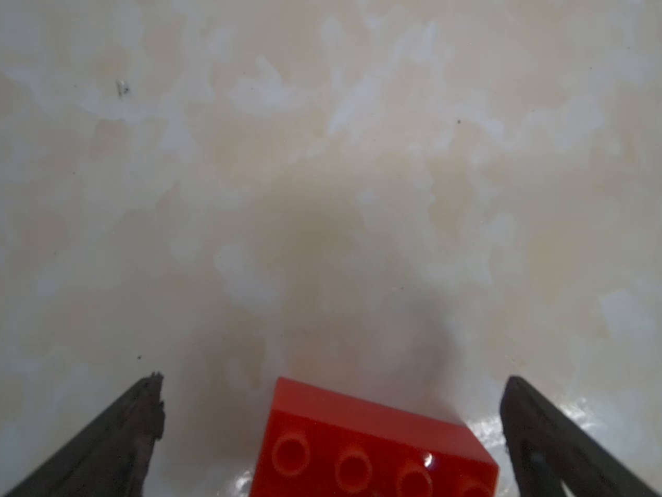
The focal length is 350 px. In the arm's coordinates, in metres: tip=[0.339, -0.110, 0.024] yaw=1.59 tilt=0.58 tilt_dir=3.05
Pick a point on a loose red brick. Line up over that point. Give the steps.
Loose red brick: at (367, 460)
Going straight down, the gripper lands at: (333, 398)
Offset right in the image ~ 0.008 m
Offset up in the image ~ -0.011 m
Image right, in the arm's axes = (cos(yaw), sin(yaw)) = (cos(1.59), sin(1.59)) = (-0.019, 1.000)
Image up, in the arm's axes = (-sin(yaw), cos(yaw)) = (-1.000, -0.019)
Move = offset right * image right + offset up * image up = 0.008 * (-0.019, 1.000) + (-0.011) * (-1.000, -0.019) = (0.011, 0.008) m
Target = tip + move = (0.339, -0.110) + (0.011, 0.008) = (0.350, -0.102) m
Distance to move = sqrt(0.011**2 + 0.008**2) = 0.014 m
Already lined up (within 0.02 m)? 0.014 < 0.02, so yes
